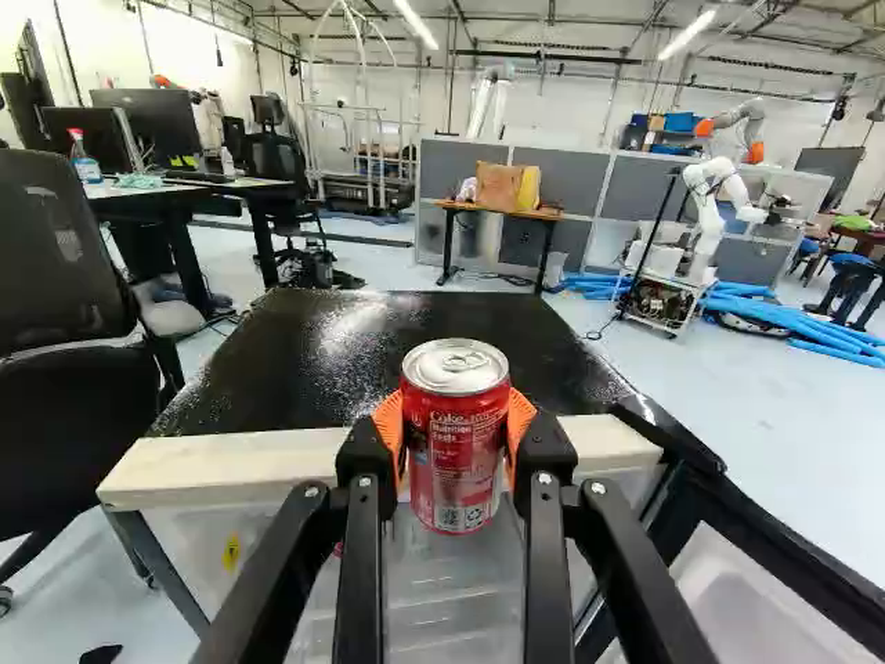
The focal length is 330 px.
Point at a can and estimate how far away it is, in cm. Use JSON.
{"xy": [457, 379], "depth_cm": 15.8}
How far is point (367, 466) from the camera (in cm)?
13.3
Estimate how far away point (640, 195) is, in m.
2.856
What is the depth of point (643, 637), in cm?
8.5
